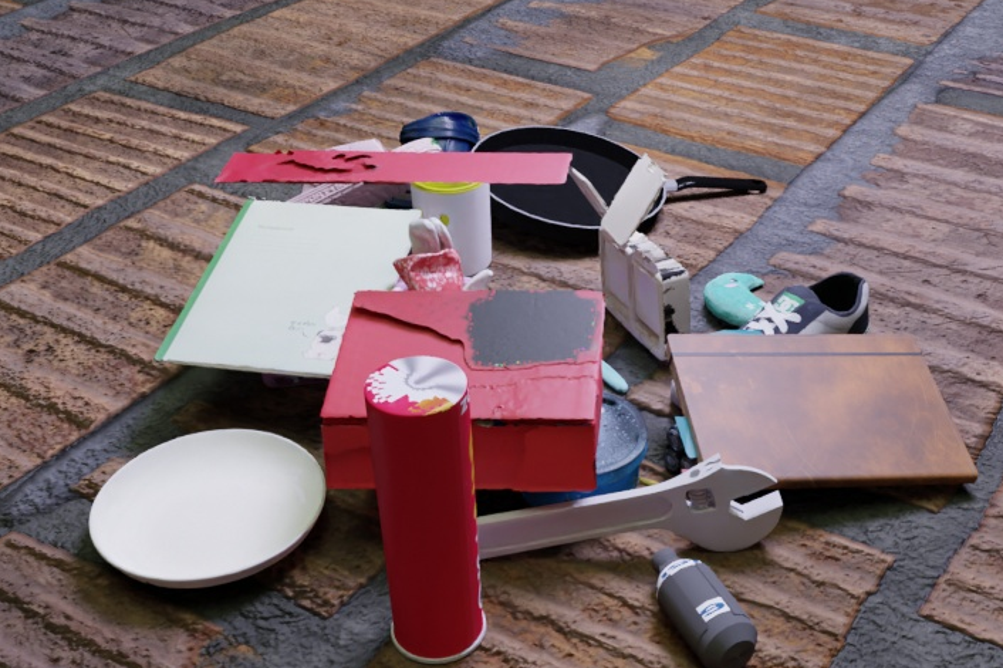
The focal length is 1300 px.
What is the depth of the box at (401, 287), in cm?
123.1
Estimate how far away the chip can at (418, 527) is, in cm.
89.6
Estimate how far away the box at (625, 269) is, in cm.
123.1
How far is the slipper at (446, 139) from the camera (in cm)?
154.1
